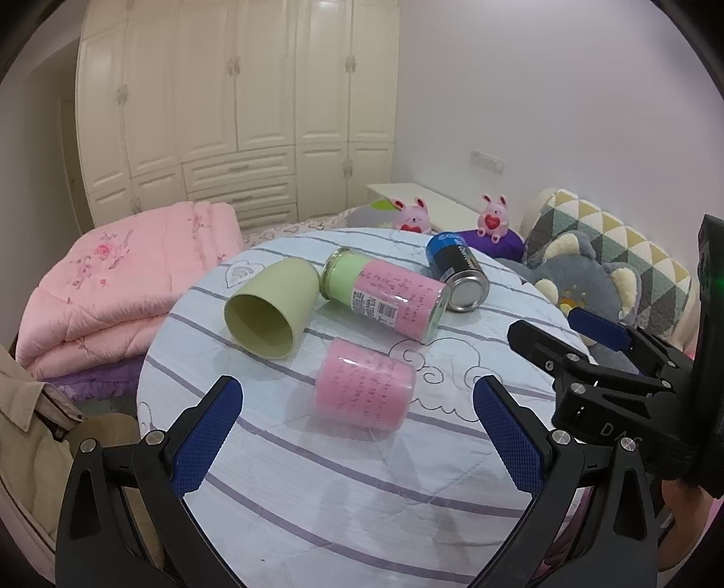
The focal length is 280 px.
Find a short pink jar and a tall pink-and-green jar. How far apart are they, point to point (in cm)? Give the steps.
Short pink jar: pixel (364, 390), depth ≈ 18.6 cm
Tall pink-and-green jar: pixel (385, 294), depth ≈ 27.5 cm
Offset across the image ≈ 7.1 cm
Depth offset = 27.5 − 18.6 = 8.9 cm
Straight-line distance = √(offset across the image² + depth offset²) = √(7.1² + 8.9²) = 11.4 cm
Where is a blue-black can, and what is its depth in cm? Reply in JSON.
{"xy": [458, 272], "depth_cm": 30.7}
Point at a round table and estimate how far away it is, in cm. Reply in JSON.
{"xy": [317, 489], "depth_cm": 16.4}
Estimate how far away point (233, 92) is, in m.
1.284
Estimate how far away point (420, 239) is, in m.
0.496
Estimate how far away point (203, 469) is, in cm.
7.0
